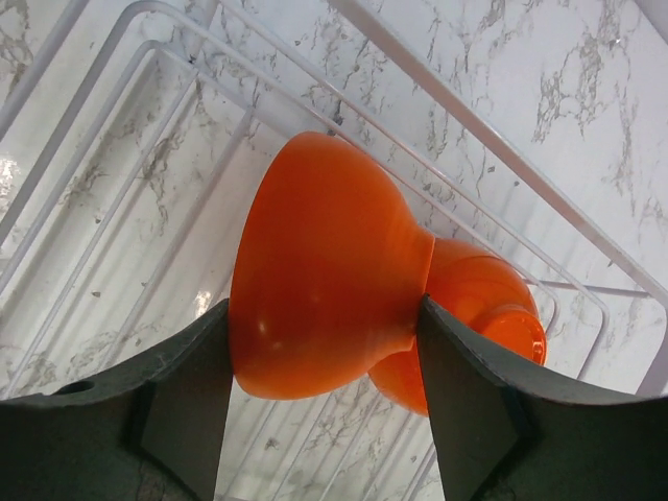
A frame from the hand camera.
- Which has the larger distance to the camera, the orange bowl at pixel column 313, row 251 or point column 111, row 66?
- Point column 111, row 66.
- depth of point column 344, row 276
- ~127 mm.
- Answer this for the image: point column 625, row 381 closer to the camera than point column 400, row 337? (Y/N)
- N.
- How far is point column 267, row 47 from me, looking through this camera?
- ~213 mm.
- Looking at this photo, is point column 343, row 231 or point column 427, row 47 farther from where the picture was taken?
- Point column 427, row 47.
